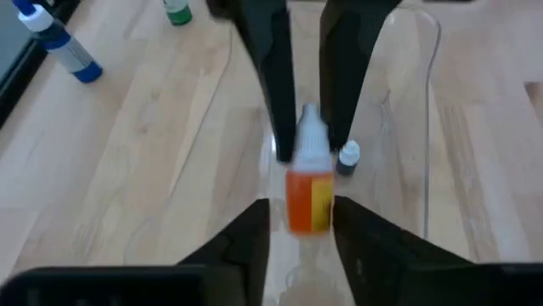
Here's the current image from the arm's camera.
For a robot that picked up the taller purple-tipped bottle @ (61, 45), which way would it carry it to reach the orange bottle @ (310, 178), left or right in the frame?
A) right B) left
A)
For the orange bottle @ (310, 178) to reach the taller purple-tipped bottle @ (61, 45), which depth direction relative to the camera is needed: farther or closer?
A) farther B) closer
A)
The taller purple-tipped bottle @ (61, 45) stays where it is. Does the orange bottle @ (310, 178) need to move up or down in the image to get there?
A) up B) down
A)
